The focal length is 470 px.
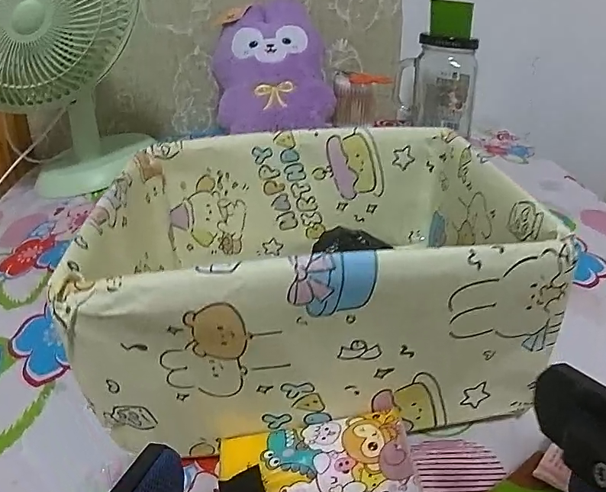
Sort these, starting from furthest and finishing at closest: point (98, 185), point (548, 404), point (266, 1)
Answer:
point (266, 1) > point (98, 185) > point (548, 404)

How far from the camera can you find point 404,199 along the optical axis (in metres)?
0.293

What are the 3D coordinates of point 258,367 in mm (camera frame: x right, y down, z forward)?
(-16, 42, 160)

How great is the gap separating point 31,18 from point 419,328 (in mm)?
438

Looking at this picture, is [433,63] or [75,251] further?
[433,63]

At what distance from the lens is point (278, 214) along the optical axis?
0.291 metres

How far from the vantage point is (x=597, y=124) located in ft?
2.281

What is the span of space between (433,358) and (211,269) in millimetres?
89

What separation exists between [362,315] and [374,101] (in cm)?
48.1

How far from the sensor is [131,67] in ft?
1.990

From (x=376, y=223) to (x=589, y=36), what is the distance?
0.625m

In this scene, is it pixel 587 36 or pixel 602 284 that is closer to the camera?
pixel 602 284

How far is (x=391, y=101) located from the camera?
60.1 cm

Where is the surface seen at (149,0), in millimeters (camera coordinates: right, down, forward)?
(-221, -344, 565)

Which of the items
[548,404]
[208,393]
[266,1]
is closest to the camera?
[548,404]

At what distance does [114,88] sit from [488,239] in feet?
1.928

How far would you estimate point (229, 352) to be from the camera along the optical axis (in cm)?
15.5

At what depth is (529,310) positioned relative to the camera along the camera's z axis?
161mm

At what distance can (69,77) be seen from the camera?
417 mm

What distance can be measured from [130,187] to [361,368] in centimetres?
15.5

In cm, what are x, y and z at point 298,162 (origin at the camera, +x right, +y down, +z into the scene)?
(-0.3, -5.0, 28.0)

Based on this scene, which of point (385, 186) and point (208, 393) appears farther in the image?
point (385, 186)

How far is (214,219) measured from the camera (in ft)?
0.952
